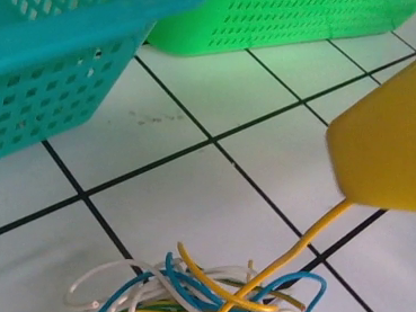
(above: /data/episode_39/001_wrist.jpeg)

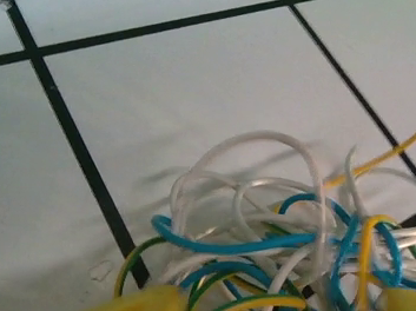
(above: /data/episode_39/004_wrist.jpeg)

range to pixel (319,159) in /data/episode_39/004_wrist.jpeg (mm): 151
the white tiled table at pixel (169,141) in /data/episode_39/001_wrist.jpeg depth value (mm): 284
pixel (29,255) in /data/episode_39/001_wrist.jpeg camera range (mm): 201
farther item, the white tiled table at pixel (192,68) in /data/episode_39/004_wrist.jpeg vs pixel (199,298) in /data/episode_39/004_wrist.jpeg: white tiled table at pixel (192,68) in /data/episode_39/004_wrist.jpeg
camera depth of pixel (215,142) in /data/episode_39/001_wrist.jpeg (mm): 298
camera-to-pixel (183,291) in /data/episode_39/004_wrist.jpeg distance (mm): 104
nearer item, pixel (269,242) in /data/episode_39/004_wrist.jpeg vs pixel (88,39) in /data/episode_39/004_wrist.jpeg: pixel (269,242) in /data/episode_39/004_wrist.jpeg
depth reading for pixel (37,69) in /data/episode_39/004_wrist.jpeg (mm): 145
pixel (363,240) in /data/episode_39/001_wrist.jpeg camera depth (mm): 286
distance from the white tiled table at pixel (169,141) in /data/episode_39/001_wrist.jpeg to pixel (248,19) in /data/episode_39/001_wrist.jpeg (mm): 112
